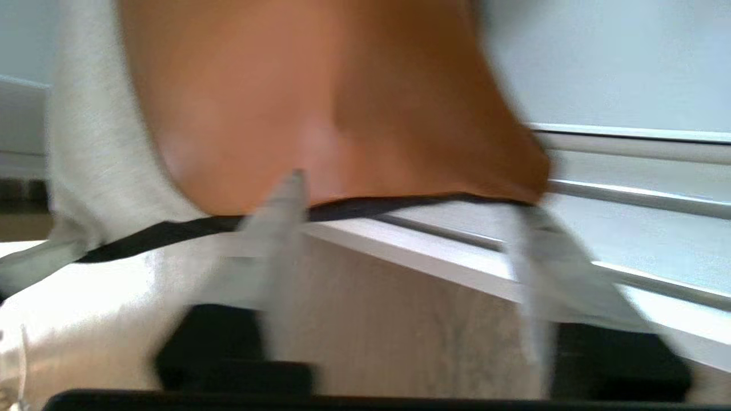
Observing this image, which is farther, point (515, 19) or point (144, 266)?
point (144, 266)

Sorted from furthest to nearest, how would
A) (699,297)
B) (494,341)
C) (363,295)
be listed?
(363,295)
(494,341)
(699,297)

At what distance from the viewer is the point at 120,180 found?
8.95 inches

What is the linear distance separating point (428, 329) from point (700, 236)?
0.20 m

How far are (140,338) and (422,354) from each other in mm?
533

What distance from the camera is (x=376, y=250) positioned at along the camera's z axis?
0.27 metres

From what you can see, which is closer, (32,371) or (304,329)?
(304,329)

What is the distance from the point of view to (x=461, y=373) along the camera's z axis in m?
0.29

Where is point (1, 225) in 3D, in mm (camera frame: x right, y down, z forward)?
(-534, 26, 531)

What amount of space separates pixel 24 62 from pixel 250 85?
46.2 centimetres

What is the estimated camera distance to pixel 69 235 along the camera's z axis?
0.29 m

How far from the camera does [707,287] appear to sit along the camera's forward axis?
0.16 meters

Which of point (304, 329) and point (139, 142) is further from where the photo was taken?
point (304, 329)

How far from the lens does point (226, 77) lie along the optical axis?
15.6 centimetres

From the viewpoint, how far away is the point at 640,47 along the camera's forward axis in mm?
161

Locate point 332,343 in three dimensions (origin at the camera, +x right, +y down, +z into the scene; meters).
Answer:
(-0.036, 0.138, 0.372)

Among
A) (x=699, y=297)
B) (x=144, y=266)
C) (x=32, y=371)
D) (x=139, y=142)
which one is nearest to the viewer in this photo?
(x=699, y=297)

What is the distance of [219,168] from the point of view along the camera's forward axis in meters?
0.18

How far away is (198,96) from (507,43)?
0.515ft

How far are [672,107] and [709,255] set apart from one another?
67mm

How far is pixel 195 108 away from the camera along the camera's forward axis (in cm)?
17.1

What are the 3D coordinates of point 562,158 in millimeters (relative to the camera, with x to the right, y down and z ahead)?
(102, -25, 193)

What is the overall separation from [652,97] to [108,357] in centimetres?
87.5
